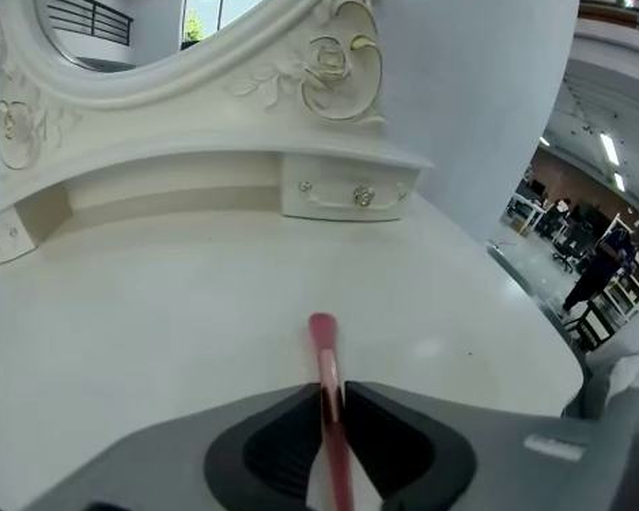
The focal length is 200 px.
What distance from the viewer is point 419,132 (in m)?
0.37

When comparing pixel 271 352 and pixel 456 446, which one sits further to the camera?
pixel 271 352

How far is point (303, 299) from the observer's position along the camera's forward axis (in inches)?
6.32

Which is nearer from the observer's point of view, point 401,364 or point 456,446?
point 456,446

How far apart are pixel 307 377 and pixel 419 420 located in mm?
76

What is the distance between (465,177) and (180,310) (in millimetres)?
623

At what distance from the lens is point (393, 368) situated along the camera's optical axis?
122 mm

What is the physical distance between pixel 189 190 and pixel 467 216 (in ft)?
2.24

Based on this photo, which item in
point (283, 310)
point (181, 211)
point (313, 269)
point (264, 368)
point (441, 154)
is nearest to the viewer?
point (264, 368)

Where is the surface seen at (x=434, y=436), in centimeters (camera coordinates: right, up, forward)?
(3.6, -5.5, 4.3)

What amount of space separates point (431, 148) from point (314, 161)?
0.33 metres

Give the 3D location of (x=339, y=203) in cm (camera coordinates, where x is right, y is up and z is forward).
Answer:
(2.3, 6.3, 24.5)

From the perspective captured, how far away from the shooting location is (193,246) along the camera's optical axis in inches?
7.66

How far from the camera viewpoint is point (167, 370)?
0.10 meters

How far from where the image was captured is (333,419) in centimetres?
8.4

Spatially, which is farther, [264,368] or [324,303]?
[324,303]

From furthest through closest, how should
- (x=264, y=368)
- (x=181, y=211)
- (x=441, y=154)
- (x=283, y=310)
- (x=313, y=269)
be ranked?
1. (x=441, y=154)
2. (x=181, y=211)
3. (x=313, y=269)
4. (x=283, y=310)
5. (x=264, y=368)

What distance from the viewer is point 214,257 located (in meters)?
0.19

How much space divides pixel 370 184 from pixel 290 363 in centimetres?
20.9

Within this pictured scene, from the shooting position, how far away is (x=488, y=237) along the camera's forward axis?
0.63 m

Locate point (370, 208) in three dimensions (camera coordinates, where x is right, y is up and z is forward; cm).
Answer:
(6.4, 6.1, 25.7)

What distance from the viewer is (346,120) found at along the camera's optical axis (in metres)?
0.29

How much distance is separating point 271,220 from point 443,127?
0.41 m
